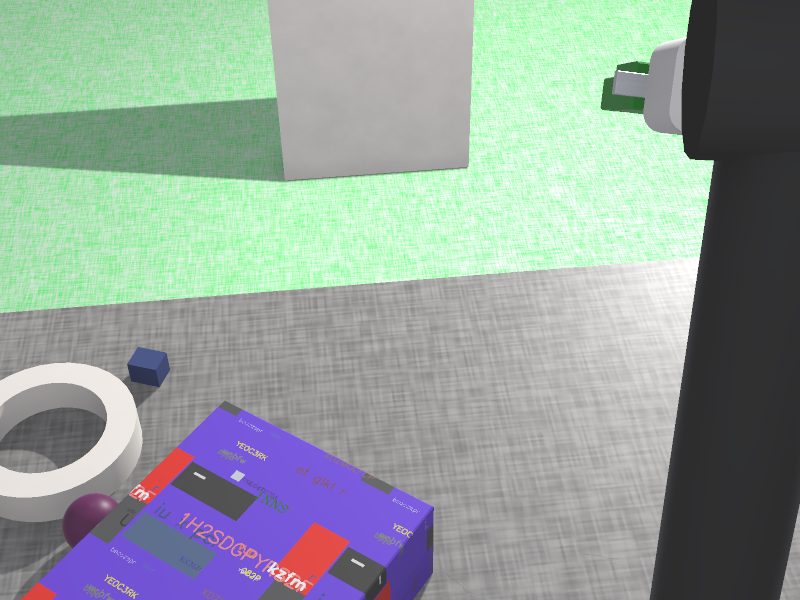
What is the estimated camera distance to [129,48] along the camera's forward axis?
2.495 metres

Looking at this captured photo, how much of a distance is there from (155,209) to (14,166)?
12.47 inches

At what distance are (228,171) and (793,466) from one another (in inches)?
74.33

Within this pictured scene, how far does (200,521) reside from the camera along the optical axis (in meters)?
0.629

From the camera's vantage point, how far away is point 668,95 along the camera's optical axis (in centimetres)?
57.6

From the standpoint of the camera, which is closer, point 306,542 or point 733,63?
point 733,63

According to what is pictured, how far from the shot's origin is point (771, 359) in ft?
1.072

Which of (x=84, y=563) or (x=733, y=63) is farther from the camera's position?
(x=84, y=563)

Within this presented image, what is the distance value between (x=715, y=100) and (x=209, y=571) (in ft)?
1.344

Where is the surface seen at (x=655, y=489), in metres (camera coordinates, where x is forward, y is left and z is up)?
(0.721, -0.159, -0.118)

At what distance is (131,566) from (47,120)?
6.042ft

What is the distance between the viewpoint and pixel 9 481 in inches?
27.62

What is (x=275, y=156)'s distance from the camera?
219.3cm

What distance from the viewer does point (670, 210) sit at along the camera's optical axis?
205.7 cm

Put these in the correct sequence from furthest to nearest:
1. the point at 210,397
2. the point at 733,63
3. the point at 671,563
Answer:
the point at 210,397, the point at 671,563, the point at 733,63

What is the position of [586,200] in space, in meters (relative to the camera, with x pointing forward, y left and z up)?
(2.081, -0.335, 0.178)

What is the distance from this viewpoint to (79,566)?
609 mm
